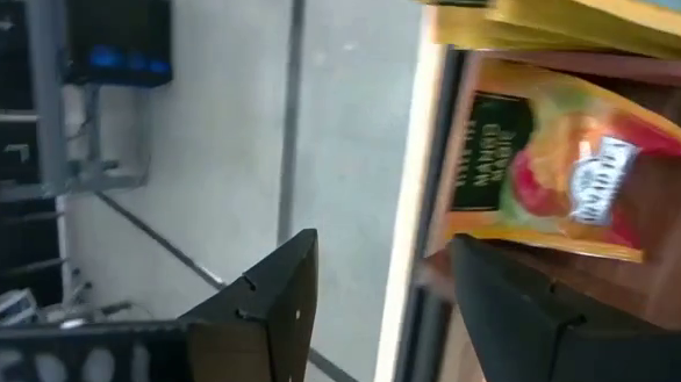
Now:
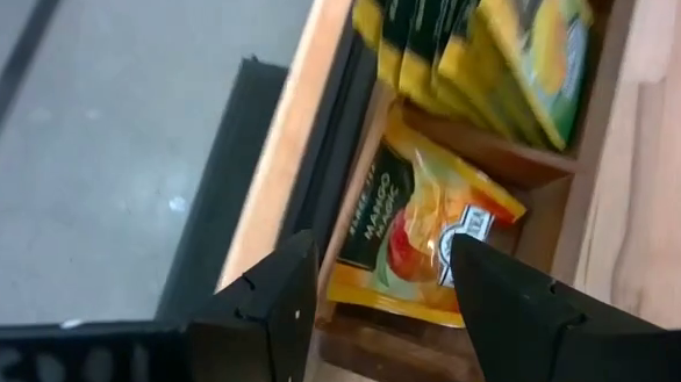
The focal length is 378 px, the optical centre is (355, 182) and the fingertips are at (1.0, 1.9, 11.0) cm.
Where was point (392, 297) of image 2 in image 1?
[526, 232]
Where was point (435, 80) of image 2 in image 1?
[503, 30]
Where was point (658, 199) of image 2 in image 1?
out of view
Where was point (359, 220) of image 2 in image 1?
[467, 172]
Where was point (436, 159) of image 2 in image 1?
[565, 90]
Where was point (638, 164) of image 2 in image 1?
out of view
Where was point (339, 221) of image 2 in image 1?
[449, 174]
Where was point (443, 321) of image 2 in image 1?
[590, 251]
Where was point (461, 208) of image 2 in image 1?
[598, 141]
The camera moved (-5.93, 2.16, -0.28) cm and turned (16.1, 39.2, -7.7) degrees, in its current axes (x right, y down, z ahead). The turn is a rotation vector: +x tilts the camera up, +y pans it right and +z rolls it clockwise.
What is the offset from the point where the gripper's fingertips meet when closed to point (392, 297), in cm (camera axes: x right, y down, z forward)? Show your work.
In image 1: (526, 232)
Lens distortion: small
With the camera's turn undone = (526, 232) rotated by (-16.1, -39.2, 7.7) degrees = (240, 351)
Disparity in x = 240 - 392 = -152 px
Pixels from centre = 240 - 355 = -115 px
Depth = (focal length * move right - pixels from centre * move ahead) / disparity = (378 * (-5.93) - (-115) * (-0.28)) / (-152) = (-2241.54 - 32.2) / (-152) = -2273.74 / (-152) = 15.0 cm
Right of the camera = (x - centre x) * depth / focal length = (392 - 355) * 15.0 / 378 = 1.5 cm
Down from the camera = (y - centre y) * depth / focal length = (297 - 182) * 15.0 / 378 = 4.6 cm
From the fingertips = (right, down, depth) - fingertips = (1.5, 4.6, 15.0) - (1.0, 1.9, 11.0) = (0.5, 2.7, 4.0) cm
Between the fingers? no
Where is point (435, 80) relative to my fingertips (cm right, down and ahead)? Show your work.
In image 1: (503, 30)
Lens distortion: small
With the camera's turn undone = (503, 30) rotated by (-16.1, -39.2, 7.7) degrees = (242, 152)
Disparity in x = 242 - 435 = -193 px
Pixels from centre = 242 - 355 = -113 px
Depth = (focal length * move right - pixels from centre * move ahead) / disparity = (378 * (-5.93) - (-113) * (-0.28)) / (-193) = (-2241.54 - 31.64) / (-193) = -2273.18 / (-193) = 11.8 cm
Right of the camera = (x - centre x) * depth / focal length = (435 - 355) * 11.8 / 378 = 2.5 cm
Down from the camera = (y - centre y) * depth / focal length = (80 - 182) * 11.8 / 378 = -3.2 cm
From the fingertips = (right, down, depth) - fingertips = (2.5, -3.2, 11.8) - (1.0, 1.9, 11.0) = (1.5, -5.1, 0.8) cm
Between the fingers? no
